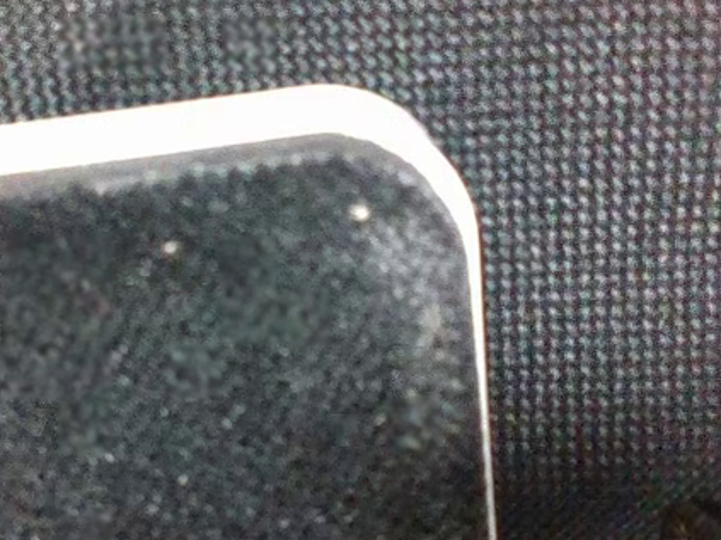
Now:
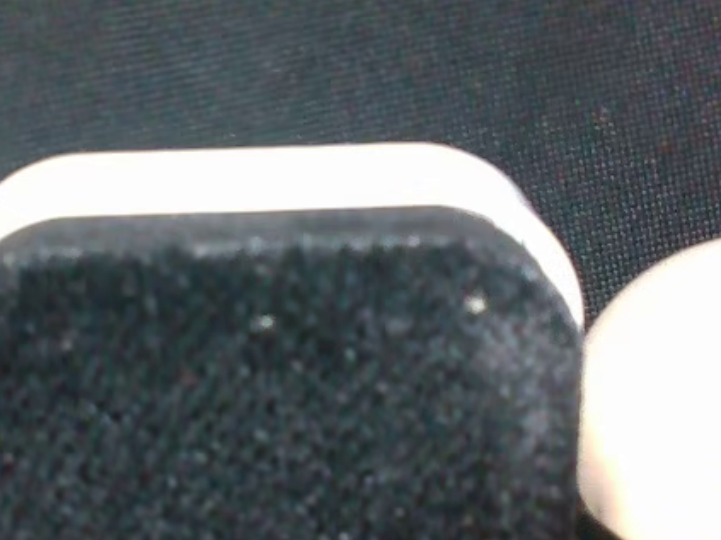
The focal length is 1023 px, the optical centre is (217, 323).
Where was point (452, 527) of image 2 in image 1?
moved
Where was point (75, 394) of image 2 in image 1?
moved
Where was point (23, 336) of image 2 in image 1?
moved
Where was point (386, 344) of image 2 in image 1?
moved
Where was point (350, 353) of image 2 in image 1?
moved
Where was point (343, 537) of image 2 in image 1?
moved
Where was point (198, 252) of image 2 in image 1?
moved
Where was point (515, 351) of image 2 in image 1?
moved
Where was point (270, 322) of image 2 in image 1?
moved
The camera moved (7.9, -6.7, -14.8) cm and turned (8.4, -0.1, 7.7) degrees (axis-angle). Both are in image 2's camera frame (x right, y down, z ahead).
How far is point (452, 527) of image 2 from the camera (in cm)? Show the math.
Match in image 1: it moved, so can't triangulate
Depth ≈ 8.9 cm
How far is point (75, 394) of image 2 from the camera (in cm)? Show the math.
Match in image 1: it moved, so can't triangulate
Depth ≈ 8.5 cm
